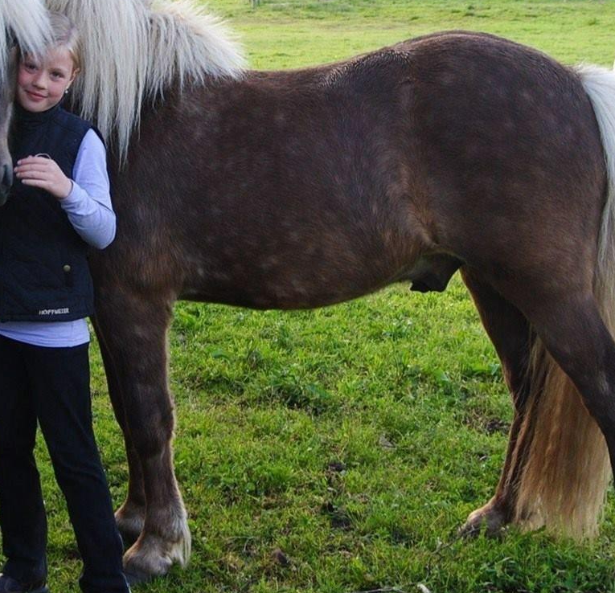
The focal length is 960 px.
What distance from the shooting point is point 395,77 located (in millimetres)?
3423

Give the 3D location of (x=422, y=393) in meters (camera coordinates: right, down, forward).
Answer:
(0.62, 0.52, 5.20)

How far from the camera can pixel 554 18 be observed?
97.7 ft

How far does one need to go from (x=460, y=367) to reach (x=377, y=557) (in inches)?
78.6

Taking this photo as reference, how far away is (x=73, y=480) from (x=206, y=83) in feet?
4.90

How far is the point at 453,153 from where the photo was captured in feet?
11.0

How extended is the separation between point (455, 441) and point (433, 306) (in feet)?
6.88

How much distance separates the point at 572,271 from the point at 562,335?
0.74 feet

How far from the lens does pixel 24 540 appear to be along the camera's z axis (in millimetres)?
3367

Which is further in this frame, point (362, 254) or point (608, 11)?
point (608, 11)

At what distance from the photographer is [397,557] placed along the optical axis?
3677 mm

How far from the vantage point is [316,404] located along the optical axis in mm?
5095

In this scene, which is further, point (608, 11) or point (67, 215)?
point (608, 11)

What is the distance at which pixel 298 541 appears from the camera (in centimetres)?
382

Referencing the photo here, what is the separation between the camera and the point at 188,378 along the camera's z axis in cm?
543

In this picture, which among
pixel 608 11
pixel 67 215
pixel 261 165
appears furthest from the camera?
pixel 608 11

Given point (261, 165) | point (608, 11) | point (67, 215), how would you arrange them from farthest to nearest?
point (608, 11) → point (261, 165) → point (67, 215)

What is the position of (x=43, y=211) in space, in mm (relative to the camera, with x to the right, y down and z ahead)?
(-801, -257, 2893)

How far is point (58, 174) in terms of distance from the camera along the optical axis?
2772 millimetres

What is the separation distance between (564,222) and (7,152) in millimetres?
1874

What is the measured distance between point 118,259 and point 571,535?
2032 millimetres

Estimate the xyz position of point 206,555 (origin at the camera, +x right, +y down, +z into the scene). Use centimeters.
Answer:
(-39, 100, 375)
